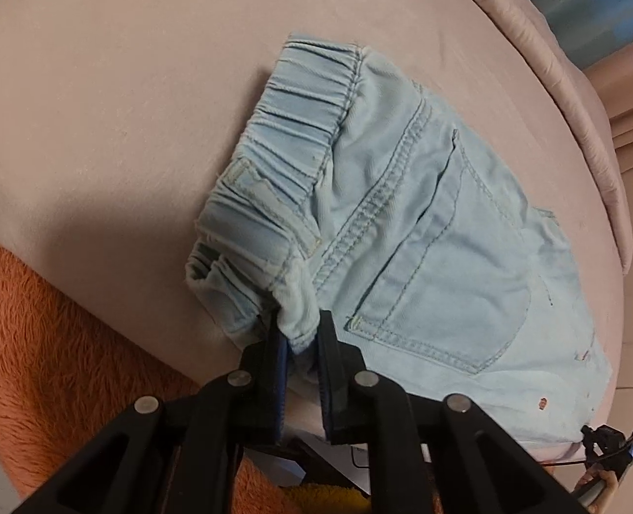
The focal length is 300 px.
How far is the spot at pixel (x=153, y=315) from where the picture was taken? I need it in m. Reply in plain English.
0.109 m.
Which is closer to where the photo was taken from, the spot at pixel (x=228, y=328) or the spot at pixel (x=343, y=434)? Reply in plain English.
Going with the spot at pixel (x=343, y=434).
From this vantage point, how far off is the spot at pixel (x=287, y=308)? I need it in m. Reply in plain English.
About 0.102 m.
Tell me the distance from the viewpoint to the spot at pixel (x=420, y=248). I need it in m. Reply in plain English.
Maybe 0.152 m.
